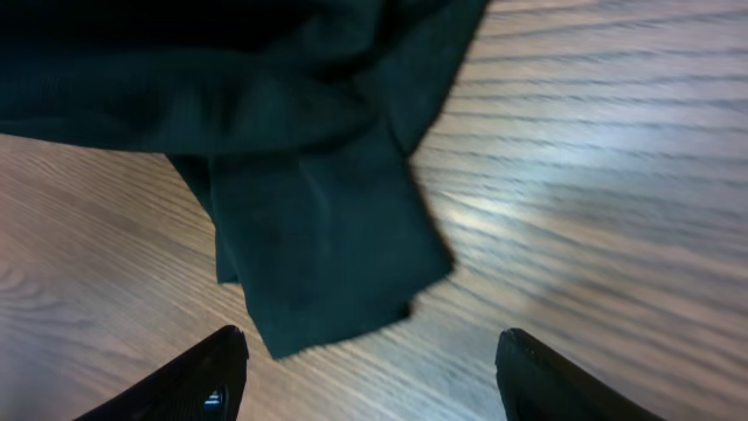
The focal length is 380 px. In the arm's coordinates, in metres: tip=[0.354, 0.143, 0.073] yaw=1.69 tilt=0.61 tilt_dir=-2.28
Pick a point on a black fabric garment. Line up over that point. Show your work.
Black fabric garment: at (282, 92)
Spot straight below the gripper: (450, 287)
Error right in the picture ≈ -0.069 m
Error up in the picture ≈ 0.087 m
Picture right, in the arm's axes = (cos(yaw), sin(yaw)) = (cos(1.69), sin(1.69)) = (-0.119, 0.993)
Picture up, in the arm's axes = (-sin(yaw), cos(yaw)) = (-0.993, -0.119)
Move = error right × picture right + error up × picture up = -0.069 × (-0.119, 0.993) + 0.087 × (-0.993, -0.119) = (-0.078, -0.079) m
New position = tip + move = (0.354, 0.143) + (-0.078, -0.079) = (0.276, 0.064) m
Length of the move = √((-0.078)² + (-0.079)²) = 0.111 m
Lined up before the move (within 0.02 m)? 0.111 ≥ 0.02, so no
